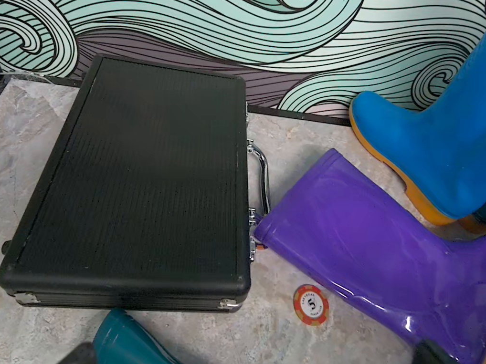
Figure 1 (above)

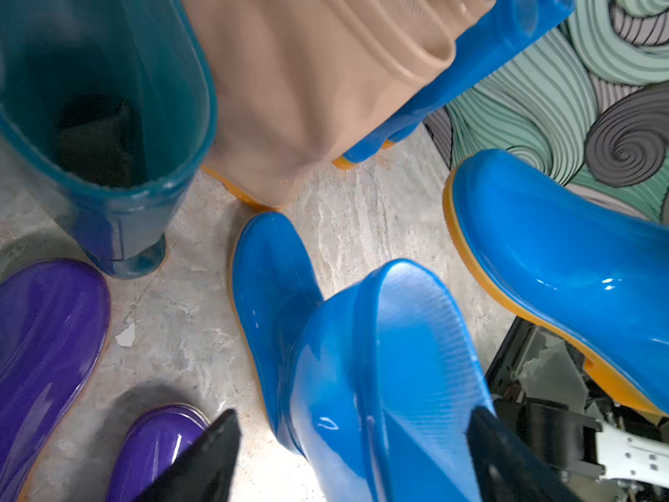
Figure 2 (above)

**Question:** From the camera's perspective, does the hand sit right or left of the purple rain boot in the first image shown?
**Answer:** left

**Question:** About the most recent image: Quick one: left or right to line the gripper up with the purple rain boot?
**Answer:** left

